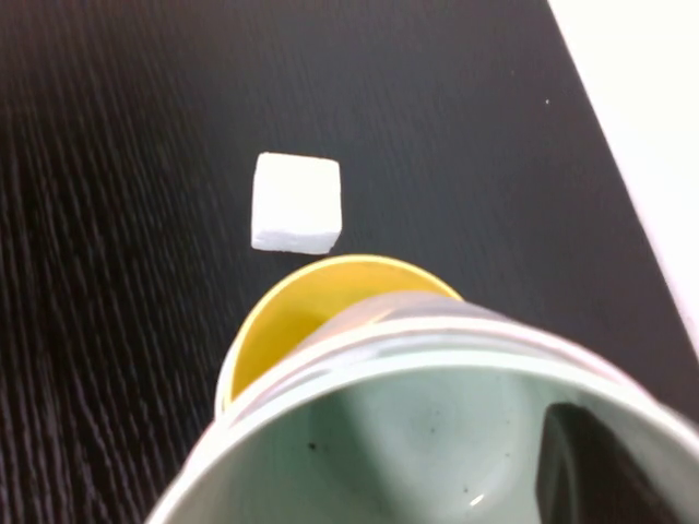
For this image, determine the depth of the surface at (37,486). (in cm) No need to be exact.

28 cm

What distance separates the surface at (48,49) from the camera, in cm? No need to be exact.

35 cm

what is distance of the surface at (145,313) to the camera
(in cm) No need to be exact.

32 cm

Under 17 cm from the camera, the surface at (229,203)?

Nope

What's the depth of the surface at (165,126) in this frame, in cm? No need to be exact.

36 cm

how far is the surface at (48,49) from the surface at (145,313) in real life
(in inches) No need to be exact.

6 in

